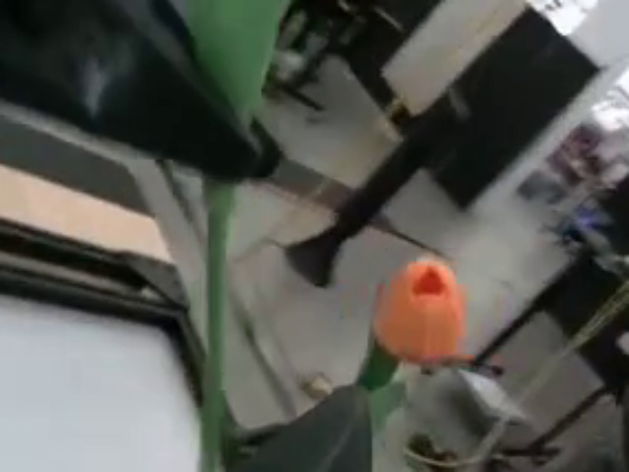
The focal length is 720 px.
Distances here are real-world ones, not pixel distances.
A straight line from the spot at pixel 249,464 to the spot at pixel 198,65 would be 0.13 meters long.
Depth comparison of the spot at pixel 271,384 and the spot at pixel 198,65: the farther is the spot at pixel 271,384.
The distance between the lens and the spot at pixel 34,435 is 0.50 meters.
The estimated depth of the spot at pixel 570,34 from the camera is 4.80 meters.
